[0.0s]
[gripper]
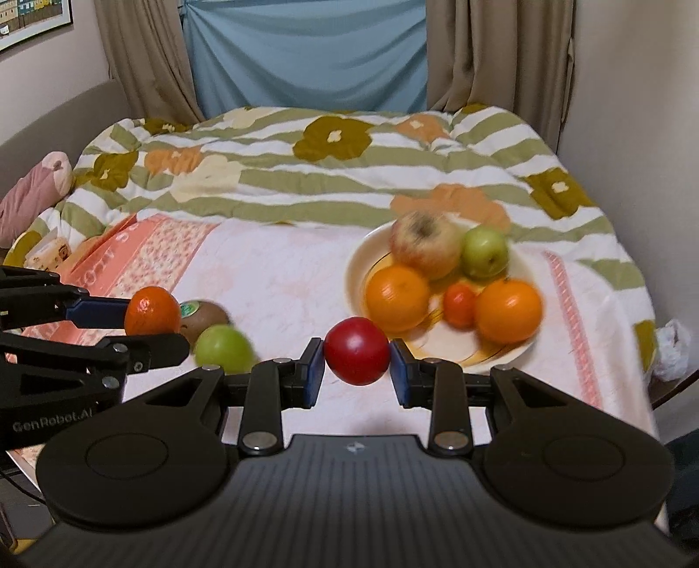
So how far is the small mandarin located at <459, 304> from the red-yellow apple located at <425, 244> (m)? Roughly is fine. 0.06 m
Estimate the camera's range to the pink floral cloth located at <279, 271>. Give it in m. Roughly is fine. 0.36 m
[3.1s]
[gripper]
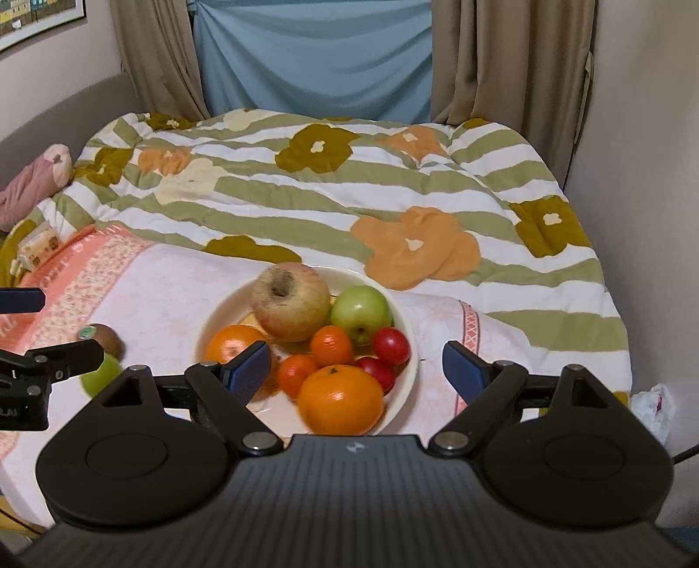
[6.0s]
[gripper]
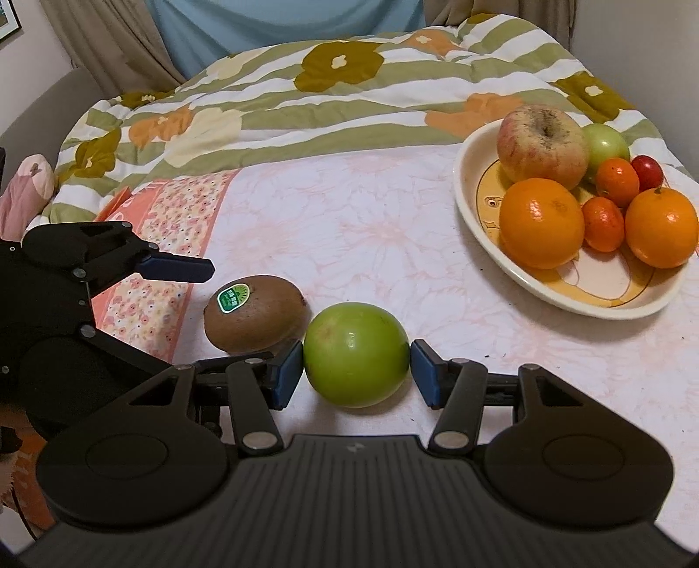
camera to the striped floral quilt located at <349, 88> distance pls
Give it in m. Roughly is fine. 0.71 m
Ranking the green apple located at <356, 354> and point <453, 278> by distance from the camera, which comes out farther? Point <453, 278>
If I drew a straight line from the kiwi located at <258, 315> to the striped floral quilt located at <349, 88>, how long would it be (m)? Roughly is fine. 0.71 m
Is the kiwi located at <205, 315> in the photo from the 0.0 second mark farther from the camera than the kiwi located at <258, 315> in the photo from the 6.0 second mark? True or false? True
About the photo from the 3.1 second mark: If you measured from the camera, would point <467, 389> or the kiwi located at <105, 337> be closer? Point <467, 389>
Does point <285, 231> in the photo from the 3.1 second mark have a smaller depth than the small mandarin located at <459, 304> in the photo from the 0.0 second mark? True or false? False
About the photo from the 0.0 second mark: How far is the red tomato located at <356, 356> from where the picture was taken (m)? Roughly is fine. 0.13 m
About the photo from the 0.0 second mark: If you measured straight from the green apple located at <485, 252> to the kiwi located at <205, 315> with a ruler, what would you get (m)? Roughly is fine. 0.28 m
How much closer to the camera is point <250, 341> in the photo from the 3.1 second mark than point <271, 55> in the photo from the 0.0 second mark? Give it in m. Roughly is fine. 1.01 m
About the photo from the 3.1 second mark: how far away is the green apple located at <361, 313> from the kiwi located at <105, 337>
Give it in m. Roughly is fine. 0.28 m
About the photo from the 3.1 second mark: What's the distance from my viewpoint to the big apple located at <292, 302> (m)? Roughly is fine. 0.27 m
